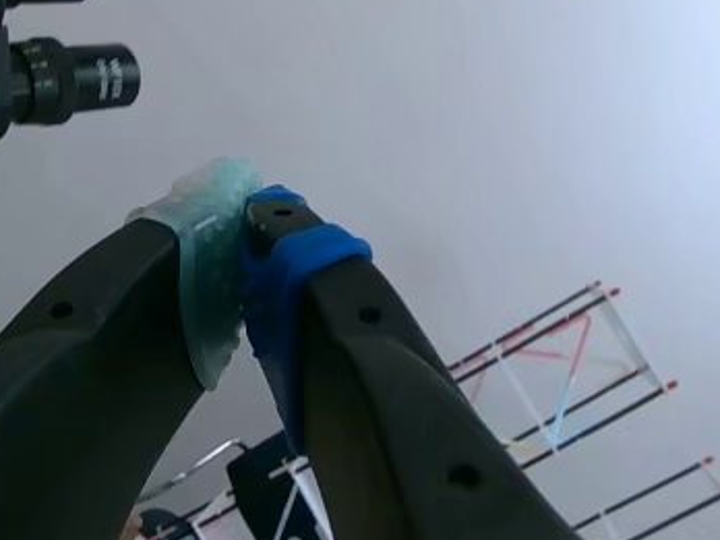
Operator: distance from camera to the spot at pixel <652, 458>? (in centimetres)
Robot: 177.3 cm
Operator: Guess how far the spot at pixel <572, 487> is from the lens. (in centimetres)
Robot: 178.0 cm
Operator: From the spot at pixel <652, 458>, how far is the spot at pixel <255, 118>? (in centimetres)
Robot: 114.2 cm
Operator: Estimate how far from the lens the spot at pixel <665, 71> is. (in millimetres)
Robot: 1278 mm
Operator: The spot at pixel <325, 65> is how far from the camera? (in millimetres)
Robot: 1180 mm
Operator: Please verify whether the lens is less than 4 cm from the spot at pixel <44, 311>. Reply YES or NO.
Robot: NO
